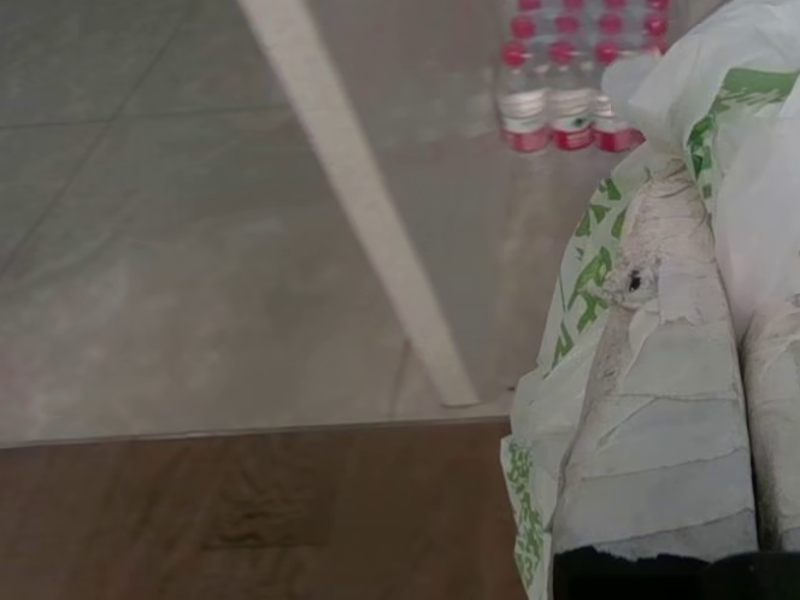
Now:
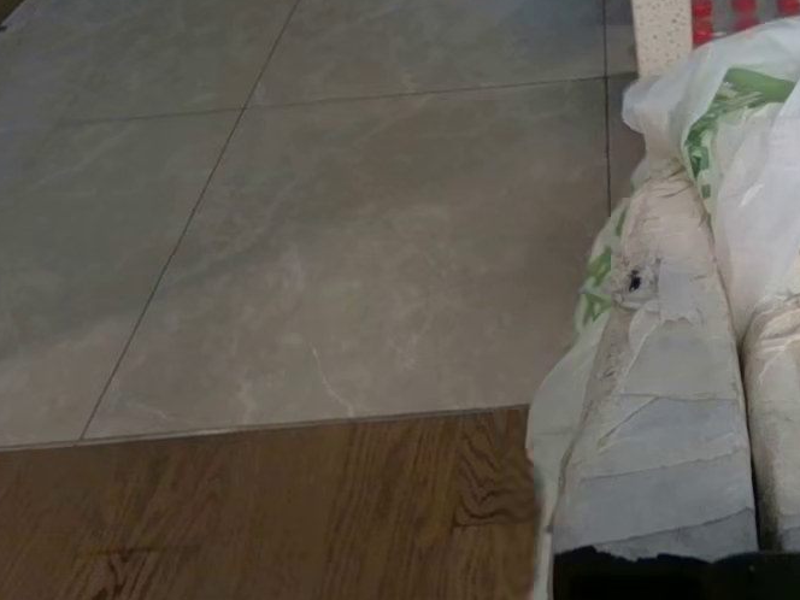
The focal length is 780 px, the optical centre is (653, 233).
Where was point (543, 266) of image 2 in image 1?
[356, 286]
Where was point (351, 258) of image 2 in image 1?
[175, 273]
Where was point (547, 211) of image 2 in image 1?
hidden
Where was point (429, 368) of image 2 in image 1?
[220, 386]
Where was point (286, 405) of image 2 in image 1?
[75, 420]
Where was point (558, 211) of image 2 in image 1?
hidden
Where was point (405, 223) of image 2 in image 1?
[235, 238]
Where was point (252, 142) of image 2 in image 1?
[112, 153]
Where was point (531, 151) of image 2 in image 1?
hidden
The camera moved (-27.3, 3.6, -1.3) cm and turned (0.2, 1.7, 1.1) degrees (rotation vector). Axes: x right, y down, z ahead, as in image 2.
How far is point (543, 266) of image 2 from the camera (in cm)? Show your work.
Match in image 1: (356, 286)
Lens distortion: small
Corrected for the turn = (356, 286) rotated by (-0.2, -1.7, -1.1) degrees = (330, 295)
Parallax in x = 330 − 543 = -213 px
Pixels from centre = 330 − 653 = -323 px
Depth = (focal length × move right − pixels from centre × move ahead) / parallax = (780 × (-27.3) − (-323) × (-1.3)) / (-213) = (-21294 − 419.9) / (-213) = -21713.9 / (-213) = 101.9 cm
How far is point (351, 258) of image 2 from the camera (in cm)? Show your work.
Match in image 1: (175, 273)
Lens distortion: small
Corrected for the turn = (175, 273) rotated by (-0.2, -1.7, -1.1) degrees = (143, 286)
Parallax in x = 143 − 351 = -208 px
Pixels from centre = 143 − 653 = -510 px
Depth = (focal length × move right − pixels from centre × move ahead) / parallax = (780 × (-27.3) − (-510) × (-1.3)) / (-208) = (-21294 − 663) / (-208) = -21957 / (-208) = 105.6 cm
